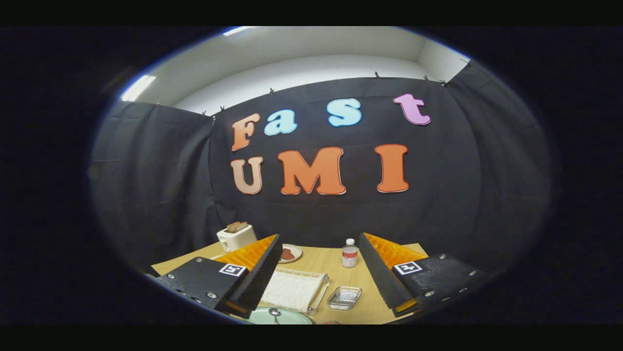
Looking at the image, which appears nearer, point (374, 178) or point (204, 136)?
point (374, 178)

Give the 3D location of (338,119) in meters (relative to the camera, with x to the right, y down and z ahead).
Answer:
(0.107, -0.355, 0.729)

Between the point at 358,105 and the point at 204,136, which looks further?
the point at 204,136

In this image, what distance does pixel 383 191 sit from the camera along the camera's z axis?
27.56 inches

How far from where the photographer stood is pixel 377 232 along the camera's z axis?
71.5 cm

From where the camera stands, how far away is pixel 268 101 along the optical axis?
32.82 inches

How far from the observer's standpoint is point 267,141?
0.856 m

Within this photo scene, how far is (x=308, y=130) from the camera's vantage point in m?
0.781

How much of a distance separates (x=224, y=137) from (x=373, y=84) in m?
1.046

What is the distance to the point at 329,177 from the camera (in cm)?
76.4

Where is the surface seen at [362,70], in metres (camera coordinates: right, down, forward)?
(0.287, -0.789, 0.721)

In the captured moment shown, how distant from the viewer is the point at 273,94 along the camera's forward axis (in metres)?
0.819

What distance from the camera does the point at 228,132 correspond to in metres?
0.955

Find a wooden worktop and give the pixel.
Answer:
(340, 273)

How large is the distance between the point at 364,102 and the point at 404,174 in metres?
0.450

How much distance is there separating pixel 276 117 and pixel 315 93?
27.1 cm

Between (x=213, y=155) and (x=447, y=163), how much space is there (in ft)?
4.878
